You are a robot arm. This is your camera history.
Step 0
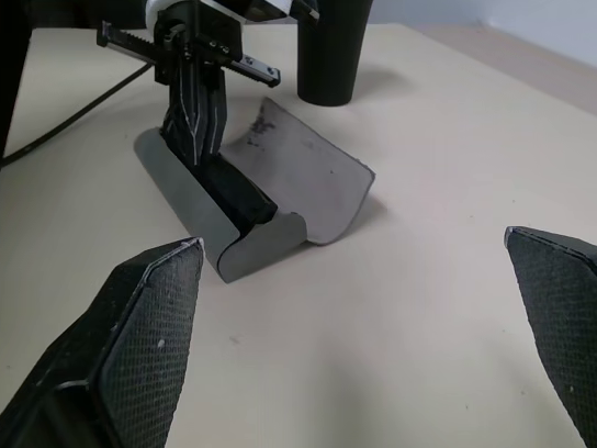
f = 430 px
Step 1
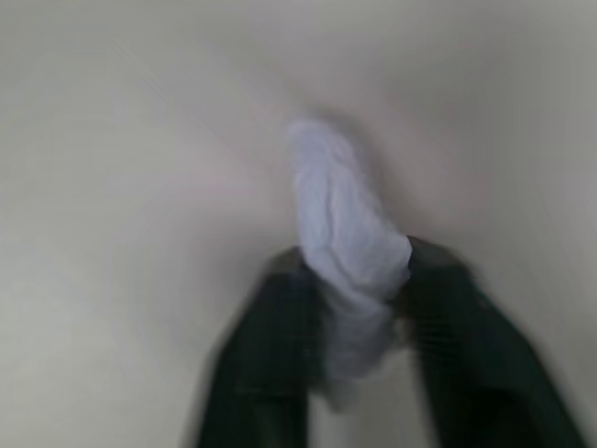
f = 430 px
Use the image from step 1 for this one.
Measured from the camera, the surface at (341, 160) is eighty-three millimetres away.
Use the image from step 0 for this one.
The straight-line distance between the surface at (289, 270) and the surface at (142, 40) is one hundred eighty-six millimetres.
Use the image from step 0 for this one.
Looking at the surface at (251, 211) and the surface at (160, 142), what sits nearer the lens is the surface at (251, 211).
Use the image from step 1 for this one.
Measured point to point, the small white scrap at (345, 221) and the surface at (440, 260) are eighteen millimetres apart.
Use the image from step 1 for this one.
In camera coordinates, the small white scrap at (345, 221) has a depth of seventy-nine millimetres.
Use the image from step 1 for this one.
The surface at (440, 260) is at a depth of seventy-one millimetres.
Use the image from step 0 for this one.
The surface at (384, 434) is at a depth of one hundred seventy-nine millimetres.
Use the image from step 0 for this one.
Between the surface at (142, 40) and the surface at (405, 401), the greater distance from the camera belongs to the surface at (142, 40).
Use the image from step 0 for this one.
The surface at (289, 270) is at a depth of two hundred fifty-nine millimetres.
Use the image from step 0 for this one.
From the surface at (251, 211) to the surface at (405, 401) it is one hundred twenty-four millimetres.
